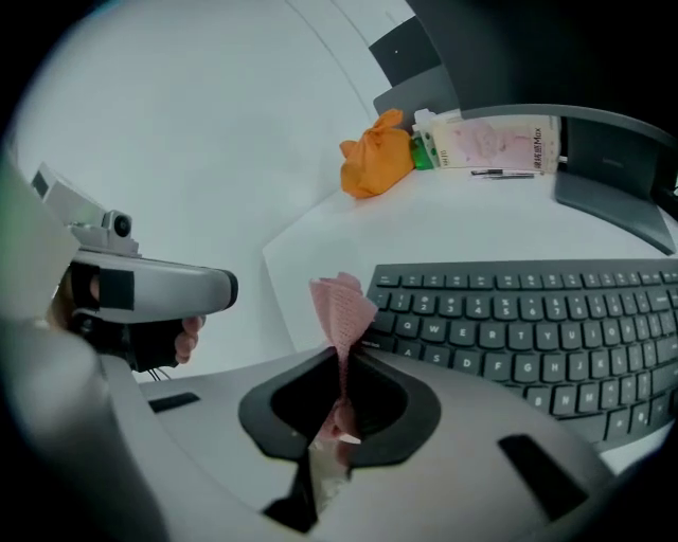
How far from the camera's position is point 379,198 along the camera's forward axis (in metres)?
0.37

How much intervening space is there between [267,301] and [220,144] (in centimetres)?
66.8

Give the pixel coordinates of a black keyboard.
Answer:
[529, 324]

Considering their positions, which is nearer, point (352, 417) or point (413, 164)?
point (352, 417)

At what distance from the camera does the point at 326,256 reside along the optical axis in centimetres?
28.7

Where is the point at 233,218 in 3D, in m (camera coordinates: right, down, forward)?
(-0.410, -0.201, 0.530)

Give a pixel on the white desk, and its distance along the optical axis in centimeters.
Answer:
(351,239), 28.8 centimeters

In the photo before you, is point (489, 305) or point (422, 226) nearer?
point (489, 305)

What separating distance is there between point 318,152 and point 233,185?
373 mm

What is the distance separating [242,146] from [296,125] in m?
0.24

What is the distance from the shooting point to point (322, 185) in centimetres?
65.4

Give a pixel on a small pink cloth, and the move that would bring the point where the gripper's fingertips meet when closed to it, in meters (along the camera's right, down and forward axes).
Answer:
[341, 304], offset (0.007, -0.031, 0.000)

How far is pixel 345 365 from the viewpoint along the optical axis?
0.10 metres

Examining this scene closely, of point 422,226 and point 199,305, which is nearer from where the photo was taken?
point 199,305

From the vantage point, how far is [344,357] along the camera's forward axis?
0.10m

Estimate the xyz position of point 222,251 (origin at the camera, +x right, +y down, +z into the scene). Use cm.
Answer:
(-46.2, -7.8, 54.3)

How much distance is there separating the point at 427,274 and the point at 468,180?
0.28 metres

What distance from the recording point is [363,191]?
37.6 centimetres

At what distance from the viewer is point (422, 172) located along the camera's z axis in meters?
0.38

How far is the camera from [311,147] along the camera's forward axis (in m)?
0.58
